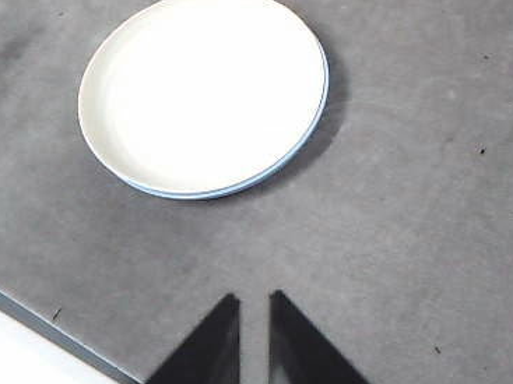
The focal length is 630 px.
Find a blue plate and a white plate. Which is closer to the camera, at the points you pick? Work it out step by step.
Blue plate: pixel (214, 193), depth ~ 46.3 cm
White plate: pixel (200, 87), depth ~ 53.6 cm
Comparison: 46.3 < 53.6
Closer: blue plate
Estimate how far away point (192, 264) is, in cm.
45.9
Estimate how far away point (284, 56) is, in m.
0.520
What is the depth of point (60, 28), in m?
0.632
